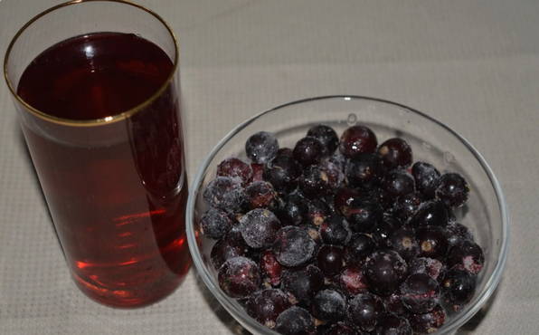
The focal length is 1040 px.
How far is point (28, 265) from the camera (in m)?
0.391
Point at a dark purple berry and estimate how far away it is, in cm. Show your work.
Position in the image: (267, 305)
Endpoints: (247, 312), (288, 299)
Size in the image = √((288 - 247)² + (312 - 299)²) = 43 px
Actual size ≈ 1.4 cm
Depth = focal length · actual size / size in the image = 1040 · 1.4 / 43 = 33.9 cm
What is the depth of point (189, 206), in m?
0.362
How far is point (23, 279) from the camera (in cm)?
38.6
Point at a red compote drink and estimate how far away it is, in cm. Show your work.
Position in the image: (112, 163)
Endpoints: (88, 35), (139, 304)
Size in the image = √((139 - 88)² + (304 - 35)²) = 274 px
Actual size ≈ 8.9 cm
Depth = focal length · actual size / size in the image = 1040 · 8.9 / 274 = 33.8 cm
